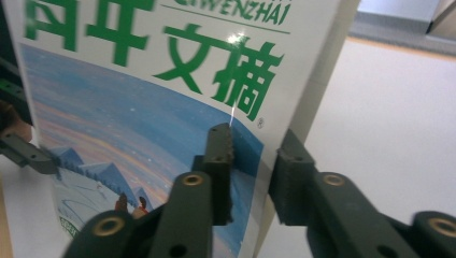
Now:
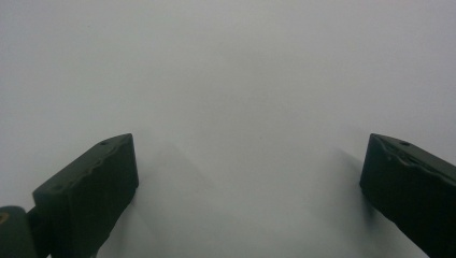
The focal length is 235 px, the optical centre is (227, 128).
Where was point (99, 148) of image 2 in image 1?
on the gripper
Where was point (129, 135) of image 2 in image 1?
on the gripper
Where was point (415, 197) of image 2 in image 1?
on the gripper
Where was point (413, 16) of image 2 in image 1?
out of view
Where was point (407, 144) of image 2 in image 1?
on the gripper
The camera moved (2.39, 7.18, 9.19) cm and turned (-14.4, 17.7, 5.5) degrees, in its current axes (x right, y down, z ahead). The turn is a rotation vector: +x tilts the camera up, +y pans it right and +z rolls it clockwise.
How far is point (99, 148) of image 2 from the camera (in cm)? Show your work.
Same point in image 1: it moves with the camera, so can't triangulate
Depth ≈ 7.4 cm
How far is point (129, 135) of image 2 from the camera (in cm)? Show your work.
Same point in image 1: it moves with the camera, so can't triangulate
Depth ≈ 8.3 cm
